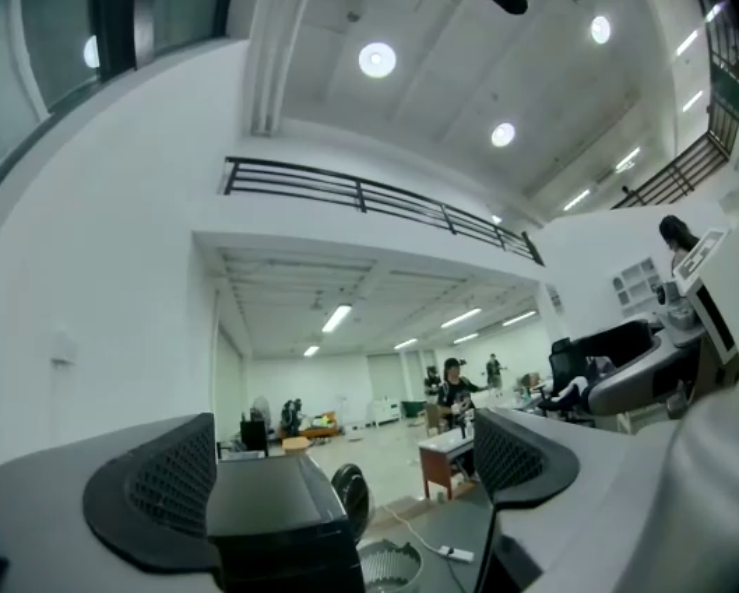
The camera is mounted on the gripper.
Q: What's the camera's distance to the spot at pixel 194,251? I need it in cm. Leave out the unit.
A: 143.4
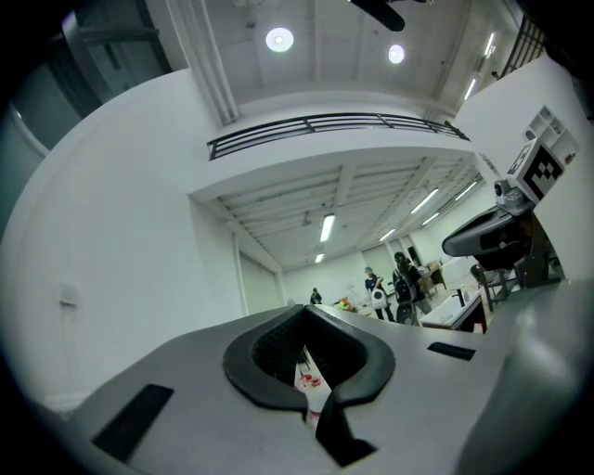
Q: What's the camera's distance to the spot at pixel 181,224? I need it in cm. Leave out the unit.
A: 108.8
